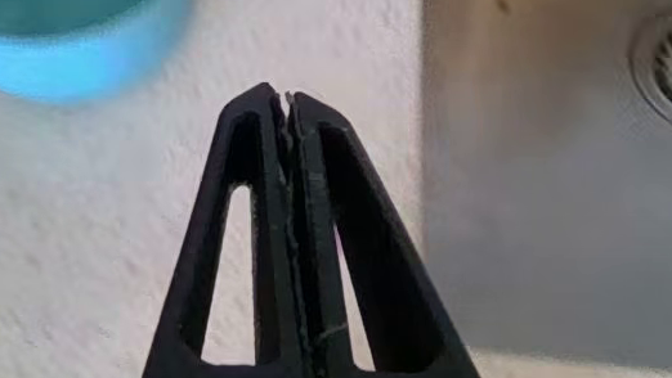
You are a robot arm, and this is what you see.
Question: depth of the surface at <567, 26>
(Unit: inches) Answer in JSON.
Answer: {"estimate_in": 20.3}

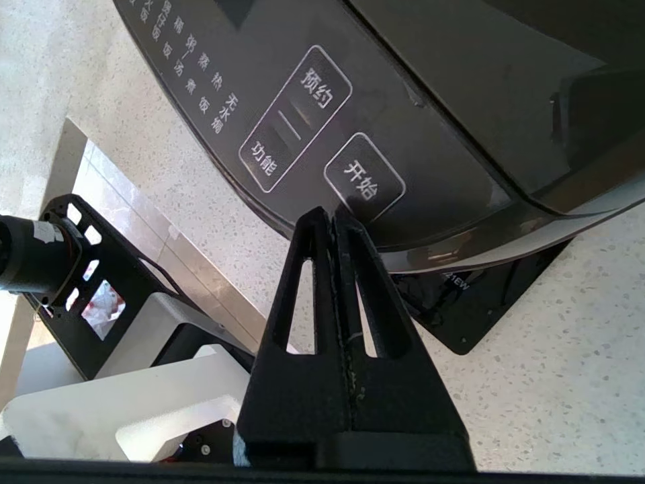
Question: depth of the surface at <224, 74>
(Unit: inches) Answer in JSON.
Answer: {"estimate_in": 6.3}

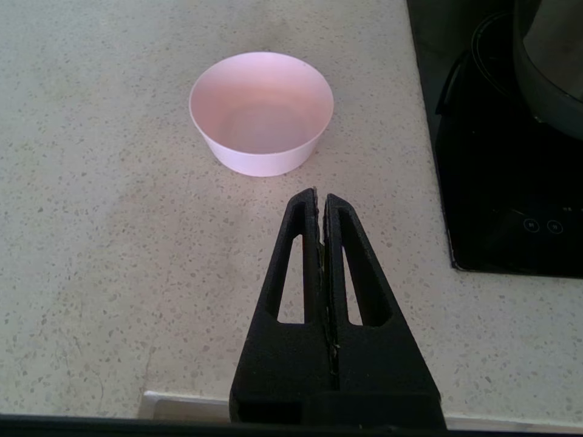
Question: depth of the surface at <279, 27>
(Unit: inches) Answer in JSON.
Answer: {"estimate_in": 18.8}

